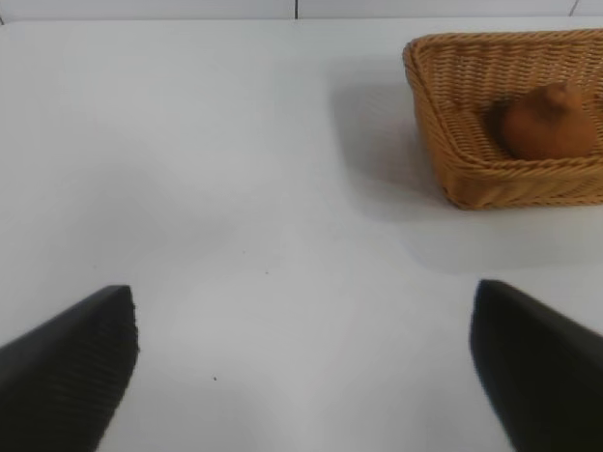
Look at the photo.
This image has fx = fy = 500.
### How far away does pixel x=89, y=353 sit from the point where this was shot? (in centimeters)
10.1 centimeters

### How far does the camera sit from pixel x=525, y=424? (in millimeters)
101 millimeters

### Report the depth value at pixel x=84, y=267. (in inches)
17.0 inches

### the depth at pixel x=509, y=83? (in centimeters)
54.4 centimeters

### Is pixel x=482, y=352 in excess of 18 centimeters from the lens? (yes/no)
no

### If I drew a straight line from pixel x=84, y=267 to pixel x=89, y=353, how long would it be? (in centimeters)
36.1 centimeters

